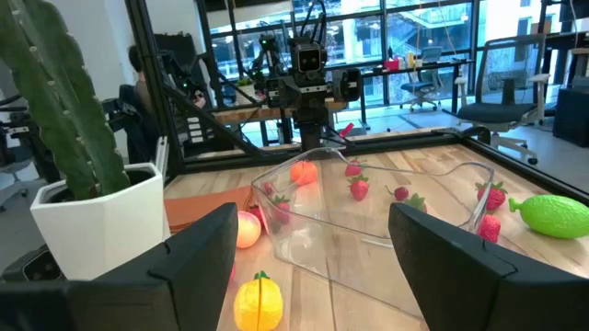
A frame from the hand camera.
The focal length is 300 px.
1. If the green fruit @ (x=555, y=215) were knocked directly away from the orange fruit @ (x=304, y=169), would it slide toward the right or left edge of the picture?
right
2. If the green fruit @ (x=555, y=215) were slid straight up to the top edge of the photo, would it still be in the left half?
no
